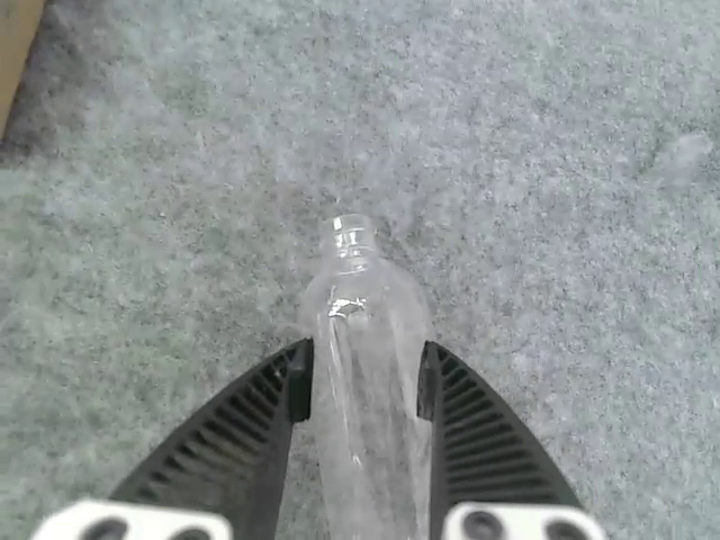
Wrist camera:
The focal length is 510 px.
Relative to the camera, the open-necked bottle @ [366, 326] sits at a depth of 17 cm.
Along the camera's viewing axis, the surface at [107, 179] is 17 cm out.
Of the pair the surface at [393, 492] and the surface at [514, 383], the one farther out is the surface at [514, 383].
